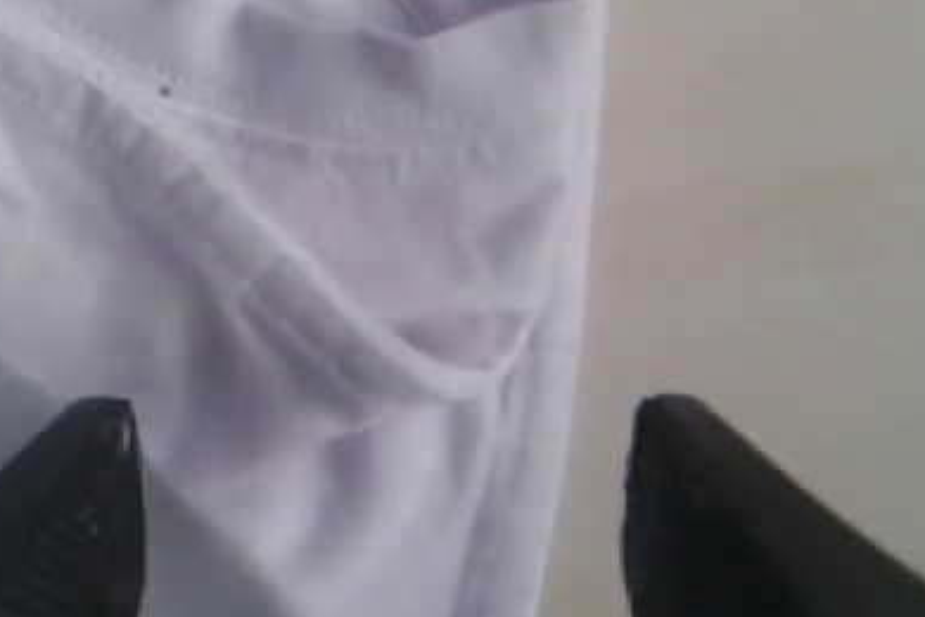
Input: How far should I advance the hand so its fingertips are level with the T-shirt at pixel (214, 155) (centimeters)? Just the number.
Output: 5.0
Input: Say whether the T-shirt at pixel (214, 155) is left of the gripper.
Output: Yes.
